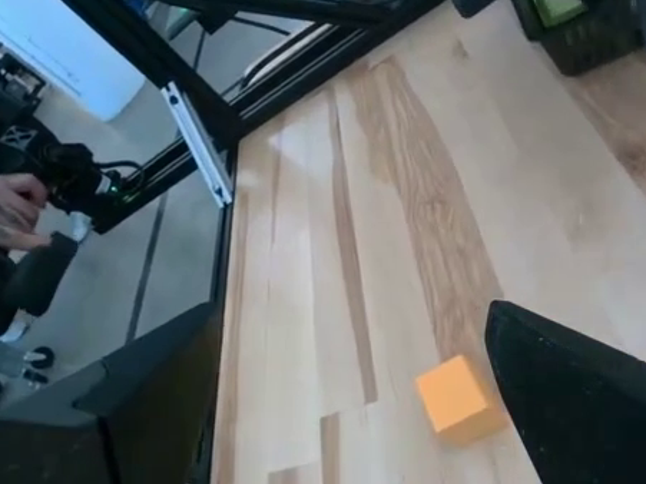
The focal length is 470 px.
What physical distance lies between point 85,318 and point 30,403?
2575 millimetres

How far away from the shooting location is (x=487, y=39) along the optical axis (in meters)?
0.404

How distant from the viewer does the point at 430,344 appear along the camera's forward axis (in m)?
0.282

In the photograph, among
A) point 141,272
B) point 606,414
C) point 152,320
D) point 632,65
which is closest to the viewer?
point 606,414

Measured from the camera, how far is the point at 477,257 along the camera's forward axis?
29.5 cm

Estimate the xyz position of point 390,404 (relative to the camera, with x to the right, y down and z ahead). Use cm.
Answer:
(4.0, 9.8, 27.8)

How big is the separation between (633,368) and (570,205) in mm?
231

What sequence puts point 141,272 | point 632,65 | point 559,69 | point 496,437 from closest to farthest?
1. point 496,437
2. point 632,65
3. point 559,69
4. point 141,272

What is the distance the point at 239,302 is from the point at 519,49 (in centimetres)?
31.6

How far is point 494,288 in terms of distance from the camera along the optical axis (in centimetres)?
27.7

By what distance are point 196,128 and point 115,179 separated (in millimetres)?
227

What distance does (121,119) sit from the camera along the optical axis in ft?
11.932

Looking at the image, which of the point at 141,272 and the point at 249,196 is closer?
the point at 249,196

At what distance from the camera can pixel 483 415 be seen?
0.723ft

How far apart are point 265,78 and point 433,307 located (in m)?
0.414

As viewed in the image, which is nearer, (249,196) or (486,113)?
(486,113)

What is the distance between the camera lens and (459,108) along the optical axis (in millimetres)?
379

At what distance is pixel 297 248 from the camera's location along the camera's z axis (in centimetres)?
40.7

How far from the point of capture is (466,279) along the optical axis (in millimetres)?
292

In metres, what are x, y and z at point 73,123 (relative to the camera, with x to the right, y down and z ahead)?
(-2.463, -1.167, 4.493)

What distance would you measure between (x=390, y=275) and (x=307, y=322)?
7.4 cm

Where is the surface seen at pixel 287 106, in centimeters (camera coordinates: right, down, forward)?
(-4.4, -16.4, 56.1)

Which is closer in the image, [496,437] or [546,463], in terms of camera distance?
[546,463]
